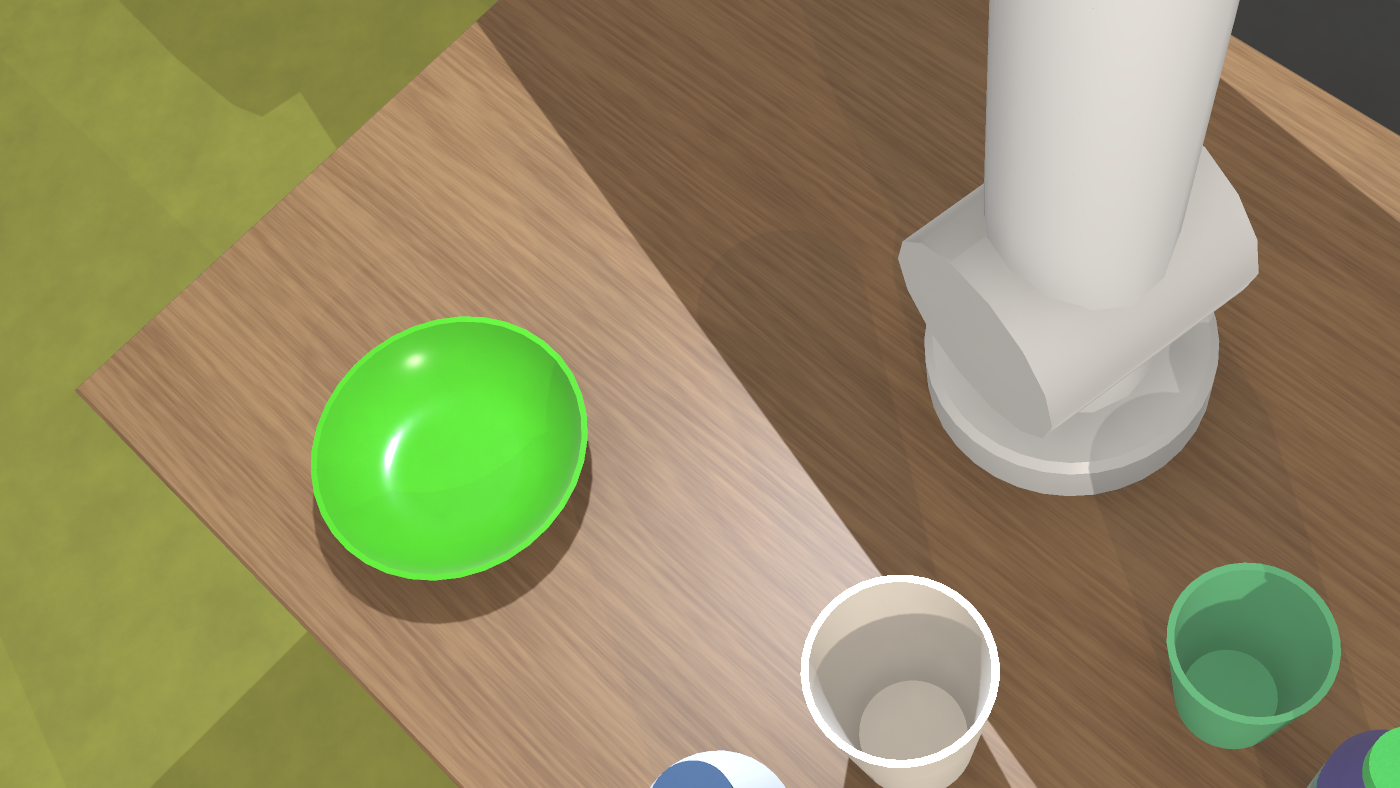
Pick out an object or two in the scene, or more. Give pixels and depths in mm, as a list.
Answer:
- bowl (449, 448): 860 mm

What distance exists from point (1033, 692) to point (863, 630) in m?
0.10

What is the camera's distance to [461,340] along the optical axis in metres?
0.86

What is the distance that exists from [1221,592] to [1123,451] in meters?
0.09

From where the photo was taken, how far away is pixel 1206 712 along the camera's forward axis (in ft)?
2.22

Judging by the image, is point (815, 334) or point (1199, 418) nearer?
point (1199, 418)

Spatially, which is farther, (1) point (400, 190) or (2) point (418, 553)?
(1) point (400, 190)

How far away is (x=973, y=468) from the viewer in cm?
81.4

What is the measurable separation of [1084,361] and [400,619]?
0.35 metres

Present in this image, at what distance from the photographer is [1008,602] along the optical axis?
784mm

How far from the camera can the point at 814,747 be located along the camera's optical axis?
771 millimetres

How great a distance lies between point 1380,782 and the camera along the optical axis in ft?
1.95

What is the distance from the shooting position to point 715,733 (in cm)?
78.1

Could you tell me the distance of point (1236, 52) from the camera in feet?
2.90

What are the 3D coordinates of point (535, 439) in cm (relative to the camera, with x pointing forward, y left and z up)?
(85.4, 8.2, -2.3)

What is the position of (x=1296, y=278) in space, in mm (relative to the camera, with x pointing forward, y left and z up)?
(828, -288, 56)

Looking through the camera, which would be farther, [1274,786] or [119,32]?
[119,32]

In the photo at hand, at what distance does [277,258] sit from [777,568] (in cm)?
33.1
